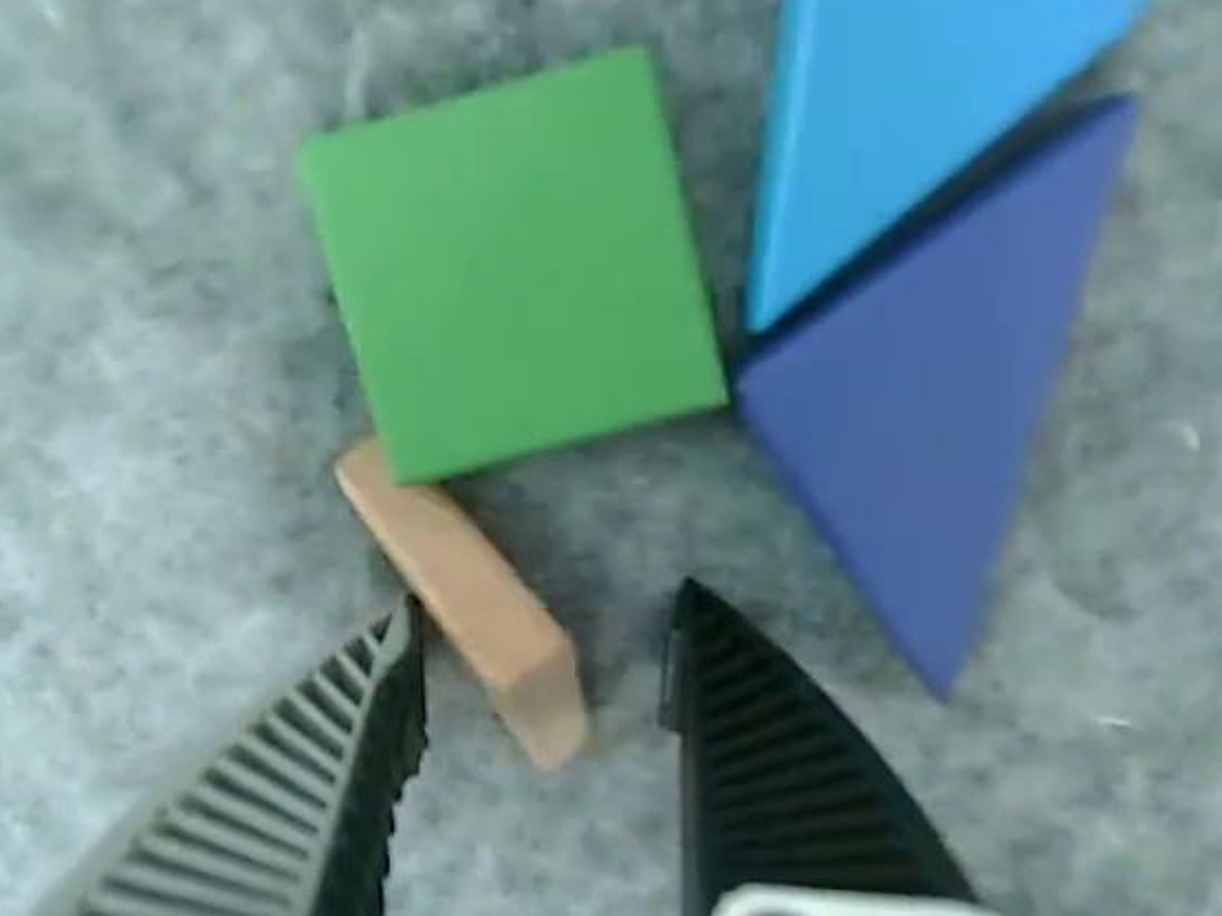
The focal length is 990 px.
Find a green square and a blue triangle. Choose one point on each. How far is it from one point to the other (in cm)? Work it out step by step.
Green square: pixel (503, 227), depth ≈ 9.6 cm
Blue triangle: pixel (895, 404), depth ≈ 10.4 cm
Offset across the image ≈ 4.4 cm
Depth offset = 10.4 - 9.6 = 0.8 cm
Total distance = √(offset across the image² + depth offset²) = √(4.4² + 0.8²) = 4.5 cm
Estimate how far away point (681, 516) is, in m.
0.116
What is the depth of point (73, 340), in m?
0.109
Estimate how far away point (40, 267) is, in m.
0.106
